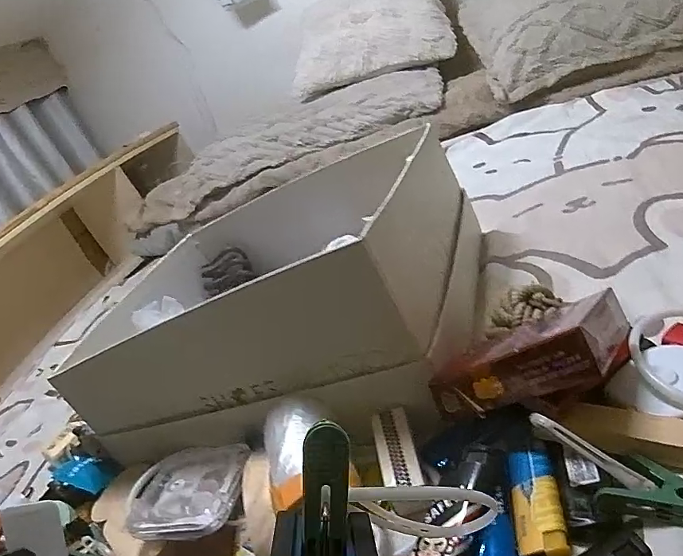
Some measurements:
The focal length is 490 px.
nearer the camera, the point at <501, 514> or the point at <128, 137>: the point at <501, 514>
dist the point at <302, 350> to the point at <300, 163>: 81.7 centimeters
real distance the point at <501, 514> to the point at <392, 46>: 104.5 centimeters
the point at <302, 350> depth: 25.7 centimeters
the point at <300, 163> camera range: 102.2 centimeters
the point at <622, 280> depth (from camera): 29.4 centimeters
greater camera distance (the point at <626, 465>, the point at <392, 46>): the point at <392, 46>
